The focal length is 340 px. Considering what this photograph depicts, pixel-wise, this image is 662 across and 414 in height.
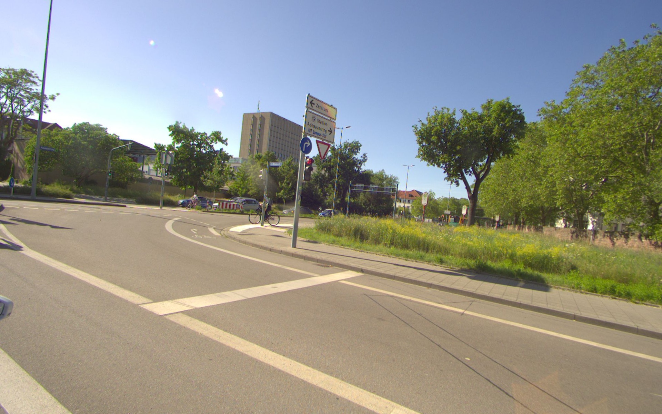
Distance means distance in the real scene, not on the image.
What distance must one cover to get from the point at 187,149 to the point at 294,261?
49.5 metres

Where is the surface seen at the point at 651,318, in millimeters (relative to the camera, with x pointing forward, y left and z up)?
(7435, -6968, -2155)

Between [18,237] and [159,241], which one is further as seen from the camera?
[159,241]

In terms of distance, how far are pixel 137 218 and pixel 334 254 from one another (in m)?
10.4

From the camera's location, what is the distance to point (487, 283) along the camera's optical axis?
9436mm

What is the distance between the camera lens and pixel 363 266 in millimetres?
10091

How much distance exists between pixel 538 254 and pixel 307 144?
874 centimetres

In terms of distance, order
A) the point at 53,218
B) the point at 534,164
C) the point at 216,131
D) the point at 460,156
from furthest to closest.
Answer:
the point at 216,131, the point at 534,164, the point at 460,156, the point at 53,218

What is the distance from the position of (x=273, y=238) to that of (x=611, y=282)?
11.5 metres

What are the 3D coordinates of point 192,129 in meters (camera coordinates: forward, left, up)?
(51.41, 21.22, 12.54)

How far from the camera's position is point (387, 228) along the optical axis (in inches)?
583

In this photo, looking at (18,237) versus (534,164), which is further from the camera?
(534,164)

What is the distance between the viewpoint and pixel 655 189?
24.7 metres

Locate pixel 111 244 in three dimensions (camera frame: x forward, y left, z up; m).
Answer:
(9.05, 5.88, -0.72)

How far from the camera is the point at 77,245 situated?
8241mm

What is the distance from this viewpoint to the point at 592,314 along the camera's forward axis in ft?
23.9

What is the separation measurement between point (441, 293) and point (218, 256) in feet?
19.5

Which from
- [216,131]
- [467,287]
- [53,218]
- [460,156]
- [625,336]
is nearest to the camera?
[625,336]

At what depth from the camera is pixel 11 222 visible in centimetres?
1042

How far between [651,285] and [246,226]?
53.0 feet

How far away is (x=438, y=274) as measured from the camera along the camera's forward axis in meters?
9.97

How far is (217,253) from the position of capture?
9847 mm
